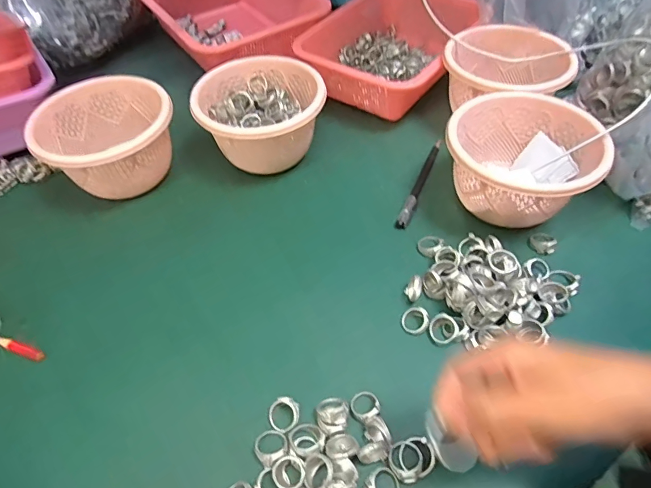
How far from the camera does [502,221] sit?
428 millimetres

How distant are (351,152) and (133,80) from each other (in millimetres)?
274

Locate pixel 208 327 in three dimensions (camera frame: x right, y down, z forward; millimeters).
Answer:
(-107, 76, 381)

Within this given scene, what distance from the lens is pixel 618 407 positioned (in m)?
0.20

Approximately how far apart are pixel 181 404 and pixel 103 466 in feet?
0.22

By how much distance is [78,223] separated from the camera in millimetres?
463

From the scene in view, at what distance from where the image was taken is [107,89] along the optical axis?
1.677ft

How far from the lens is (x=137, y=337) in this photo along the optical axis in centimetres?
37.0

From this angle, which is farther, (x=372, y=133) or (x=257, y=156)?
(x=372, y=133)

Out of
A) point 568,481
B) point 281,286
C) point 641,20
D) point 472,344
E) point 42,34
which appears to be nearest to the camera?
point 568,481

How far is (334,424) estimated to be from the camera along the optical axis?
12.57 inches

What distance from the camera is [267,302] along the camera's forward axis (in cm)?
40.2

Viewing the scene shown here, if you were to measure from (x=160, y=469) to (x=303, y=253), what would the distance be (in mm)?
217

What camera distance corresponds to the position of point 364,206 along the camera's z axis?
1.522 ft

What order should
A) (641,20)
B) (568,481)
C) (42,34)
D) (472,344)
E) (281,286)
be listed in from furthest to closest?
(42,34) > (641,20) > (281,286) > (472,344) > (568,481)

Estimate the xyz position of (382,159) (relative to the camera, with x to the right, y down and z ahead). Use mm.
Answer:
(71, -105, 522)

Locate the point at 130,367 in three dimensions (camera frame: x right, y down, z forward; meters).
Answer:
(-0.165, 0.105, 0.355)

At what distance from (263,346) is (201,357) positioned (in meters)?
0.05

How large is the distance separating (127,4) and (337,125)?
44.7 cm

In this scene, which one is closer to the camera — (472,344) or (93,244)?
(472,344)

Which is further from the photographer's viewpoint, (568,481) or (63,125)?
(63,125)

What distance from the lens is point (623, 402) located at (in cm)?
19.9

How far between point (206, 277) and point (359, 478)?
220 mm
